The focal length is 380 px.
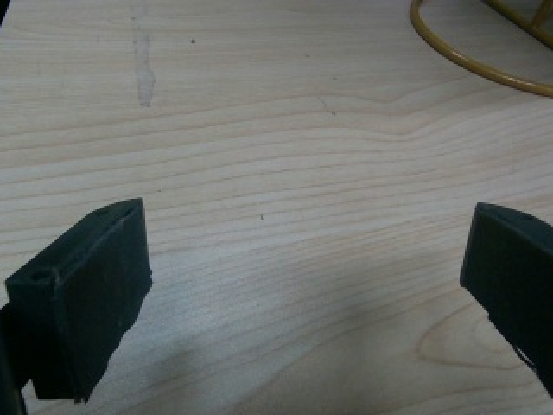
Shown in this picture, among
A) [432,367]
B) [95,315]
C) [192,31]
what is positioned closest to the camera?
[95,315]

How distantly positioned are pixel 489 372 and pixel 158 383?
96mm

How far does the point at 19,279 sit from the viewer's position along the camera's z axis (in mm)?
60

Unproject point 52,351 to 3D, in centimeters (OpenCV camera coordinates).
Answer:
(-3.8, 2.4, 6.2)

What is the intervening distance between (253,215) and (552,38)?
0.237 metres

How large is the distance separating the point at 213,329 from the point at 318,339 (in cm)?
3.2

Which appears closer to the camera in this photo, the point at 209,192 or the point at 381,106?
the point at 209,192

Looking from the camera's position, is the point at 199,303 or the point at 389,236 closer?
the point at 199,303

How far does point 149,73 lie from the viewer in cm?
19.6

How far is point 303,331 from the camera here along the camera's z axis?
11.5 cm

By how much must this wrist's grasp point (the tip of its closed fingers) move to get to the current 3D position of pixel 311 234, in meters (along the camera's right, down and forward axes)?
(0.004, 0.003, 0.025)

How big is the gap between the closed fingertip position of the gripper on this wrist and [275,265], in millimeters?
22

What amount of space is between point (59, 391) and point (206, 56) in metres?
0.188

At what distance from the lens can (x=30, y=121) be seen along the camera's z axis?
16.6cm

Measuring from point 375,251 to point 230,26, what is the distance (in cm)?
17.4

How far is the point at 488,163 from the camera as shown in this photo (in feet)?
0.550

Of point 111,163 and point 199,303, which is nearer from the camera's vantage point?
point 199,303

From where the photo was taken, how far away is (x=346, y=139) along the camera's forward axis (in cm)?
17.2

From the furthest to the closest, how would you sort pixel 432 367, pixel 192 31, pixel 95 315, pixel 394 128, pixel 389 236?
1. pixel 192 31
2. pixel 394 128
3. pixel 389 236
4. pixel 432 367
5. pixel 95 315

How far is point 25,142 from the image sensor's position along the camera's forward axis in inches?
6.20

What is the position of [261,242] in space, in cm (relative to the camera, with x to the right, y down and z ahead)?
(-0.5, 1.3, 13.4)

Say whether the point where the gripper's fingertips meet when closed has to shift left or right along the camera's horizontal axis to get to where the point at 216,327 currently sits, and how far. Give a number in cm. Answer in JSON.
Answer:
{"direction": "left", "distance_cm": 2.7}

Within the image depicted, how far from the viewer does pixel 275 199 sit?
14.7cm

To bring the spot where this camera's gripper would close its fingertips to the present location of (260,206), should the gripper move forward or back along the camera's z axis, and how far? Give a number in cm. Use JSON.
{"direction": "forward", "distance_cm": 3.2}

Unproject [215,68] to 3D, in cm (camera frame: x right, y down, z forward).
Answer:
(-3.4, -7.6, 20.3)

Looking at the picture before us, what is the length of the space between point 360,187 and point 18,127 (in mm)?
152

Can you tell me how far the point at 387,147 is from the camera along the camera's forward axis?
0.557ft
